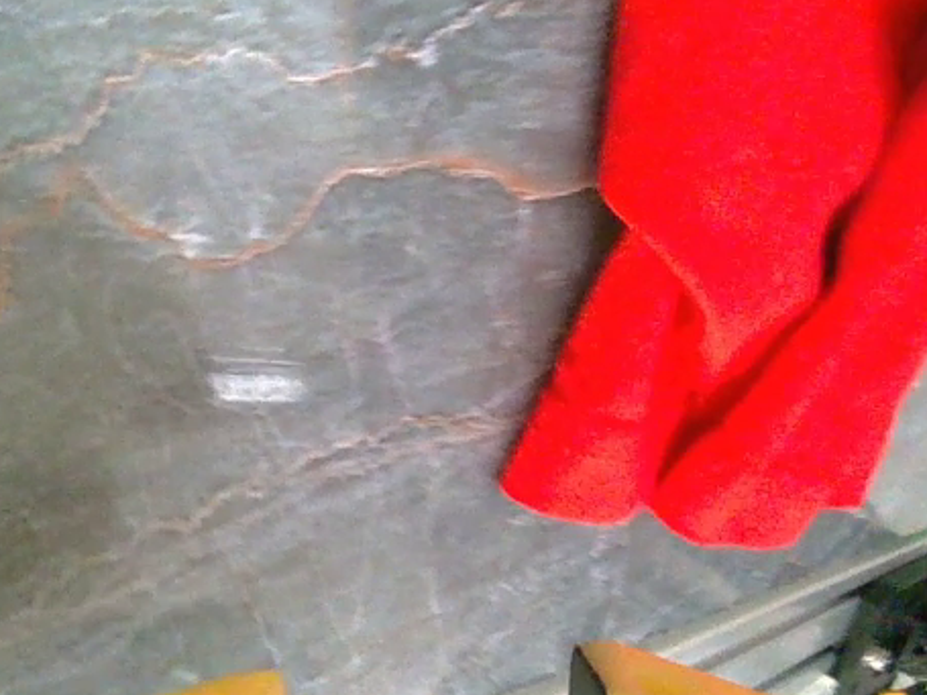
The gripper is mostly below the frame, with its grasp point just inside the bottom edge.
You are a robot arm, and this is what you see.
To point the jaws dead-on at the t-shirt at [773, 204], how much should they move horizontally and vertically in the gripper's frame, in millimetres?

61 mm right; 40 mm up.

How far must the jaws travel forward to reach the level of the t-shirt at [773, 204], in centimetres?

Roughly 7.3 cm.

